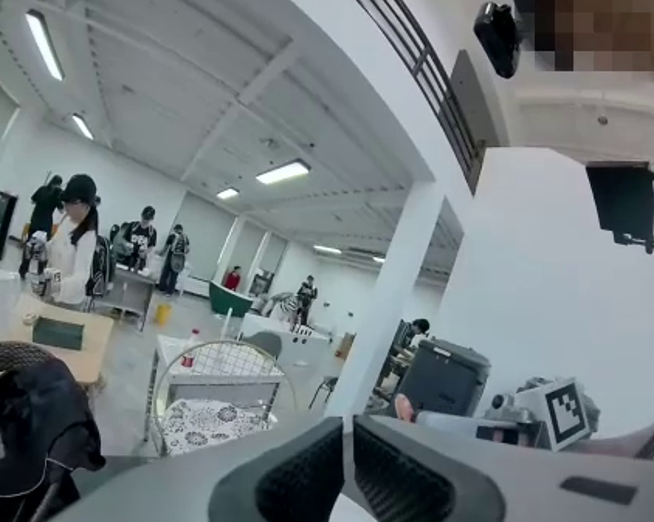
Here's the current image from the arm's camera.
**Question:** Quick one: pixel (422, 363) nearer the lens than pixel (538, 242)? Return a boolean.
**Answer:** true

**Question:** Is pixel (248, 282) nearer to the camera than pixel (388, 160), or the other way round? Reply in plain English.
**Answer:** The closer one is pixel (388, 160).

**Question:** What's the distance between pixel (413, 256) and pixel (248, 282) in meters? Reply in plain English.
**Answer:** Straight line: 4.14 meters.

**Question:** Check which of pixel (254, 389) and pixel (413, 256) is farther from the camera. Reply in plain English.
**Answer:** Pixel (413, 256) is further.

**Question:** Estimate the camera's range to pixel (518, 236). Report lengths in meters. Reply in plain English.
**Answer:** Close to 2.00 meters.

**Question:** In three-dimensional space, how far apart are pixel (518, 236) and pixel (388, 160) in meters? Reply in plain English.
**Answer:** The distance is about 1.57 meters.

